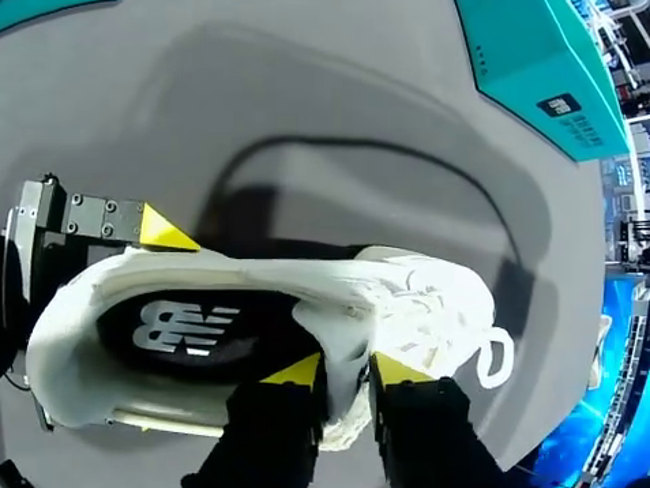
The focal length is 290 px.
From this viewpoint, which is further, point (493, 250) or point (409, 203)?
point (493, 250)

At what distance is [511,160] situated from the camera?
305 mm

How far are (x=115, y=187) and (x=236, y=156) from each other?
9.0cm

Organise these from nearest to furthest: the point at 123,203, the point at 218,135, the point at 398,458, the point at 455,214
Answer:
the point at 398,458 → the point at 123,203 → the point at 218,135 → the point at 455,214

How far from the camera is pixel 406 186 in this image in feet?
0.784

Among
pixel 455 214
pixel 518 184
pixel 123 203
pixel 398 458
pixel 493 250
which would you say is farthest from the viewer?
pixel 518 184

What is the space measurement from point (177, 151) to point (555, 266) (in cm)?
50.6

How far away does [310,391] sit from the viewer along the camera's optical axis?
0.088 metres

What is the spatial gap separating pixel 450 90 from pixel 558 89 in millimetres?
147

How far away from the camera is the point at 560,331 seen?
0.367m

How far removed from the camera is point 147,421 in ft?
0.301

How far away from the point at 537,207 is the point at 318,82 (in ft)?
1.114

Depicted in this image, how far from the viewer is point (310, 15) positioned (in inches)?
8.19

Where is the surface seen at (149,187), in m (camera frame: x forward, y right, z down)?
(0.165, -0.118, -0.038)

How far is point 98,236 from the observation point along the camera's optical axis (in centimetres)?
11.4

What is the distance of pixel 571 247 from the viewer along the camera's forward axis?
15.05 inches

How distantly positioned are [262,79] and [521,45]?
0.927 feet

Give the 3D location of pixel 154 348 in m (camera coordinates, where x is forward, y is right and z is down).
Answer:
(0.131, -0.094, 0.056)

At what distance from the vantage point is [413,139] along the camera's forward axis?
244 mm

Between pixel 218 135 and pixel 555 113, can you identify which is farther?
pixel 555 113

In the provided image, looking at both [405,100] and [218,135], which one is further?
[405,100]

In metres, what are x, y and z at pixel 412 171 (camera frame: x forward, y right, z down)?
(0.242, 0.076, -0.065)

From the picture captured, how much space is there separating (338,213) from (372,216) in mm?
29
